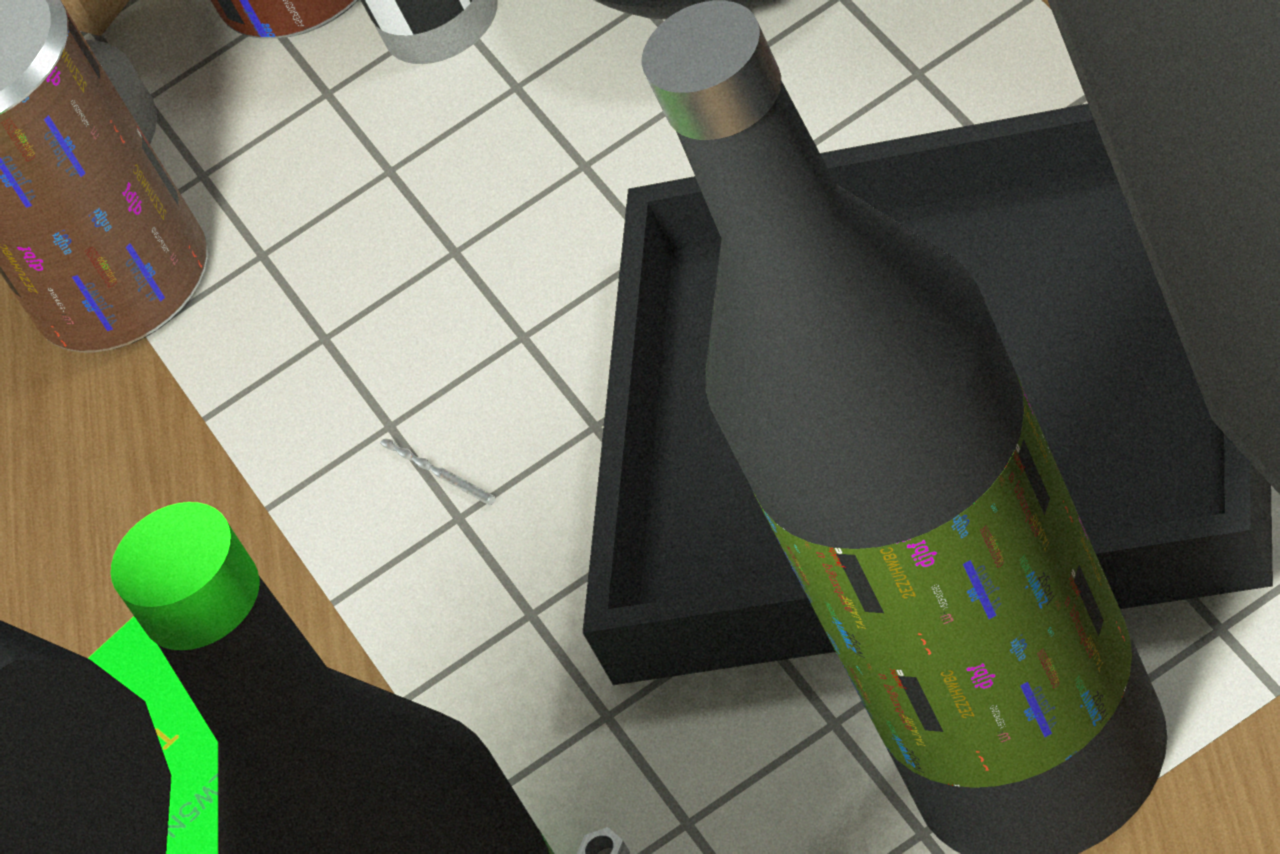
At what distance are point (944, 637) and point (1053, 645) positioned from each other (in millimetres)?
36

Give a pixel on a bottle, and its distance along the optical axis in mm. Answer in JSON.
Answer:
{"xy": [905, 475], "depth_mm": 1156}

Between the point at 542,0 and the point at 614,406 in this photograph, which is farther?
the point at 542,0

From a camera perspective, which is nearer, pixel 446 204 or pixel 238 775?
pixel 238 775

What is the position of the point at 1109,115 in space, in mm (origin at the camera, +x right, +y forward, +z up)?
(116, 1121, 77)

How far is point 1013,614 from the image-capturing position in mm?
1205

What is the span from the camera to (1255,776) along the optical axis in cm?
127.6

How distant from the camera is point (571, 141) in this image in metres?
1.54

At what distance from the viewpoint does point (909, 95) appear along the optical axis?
1.49 metres

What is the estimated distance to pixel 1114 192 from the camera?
4.695 feet

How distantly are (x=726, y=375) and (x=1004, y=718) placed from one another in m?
0.14

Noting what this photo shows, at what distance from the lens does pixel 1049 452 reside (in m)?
1.21

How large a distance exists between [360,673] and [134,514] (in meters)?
0.12

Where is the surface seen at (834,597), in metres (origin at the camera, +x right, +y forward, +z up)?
(0.052, 1.202, -0.045)

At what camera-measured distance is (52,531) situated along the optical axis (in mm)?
1502

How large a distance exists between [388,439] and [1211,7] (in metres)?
0.55

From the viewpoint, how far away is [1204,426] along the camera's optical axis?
4.456 feet

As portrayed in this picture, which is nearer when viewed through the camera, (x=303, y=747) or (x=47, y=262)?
(x=303, y=747)
